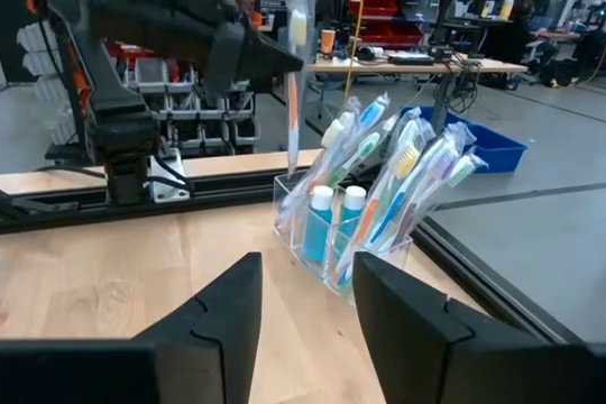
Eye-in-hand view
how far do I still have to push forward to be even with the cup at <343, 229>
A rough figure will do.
About 26 centimeters along the axis.
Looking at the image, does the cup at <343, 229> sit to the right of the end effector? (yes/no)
yes
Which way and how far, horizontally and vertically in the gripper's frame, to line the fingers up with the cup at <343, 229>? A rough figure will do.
It's 7 centimeters right and 11 centimeters down in the gripper's frame.
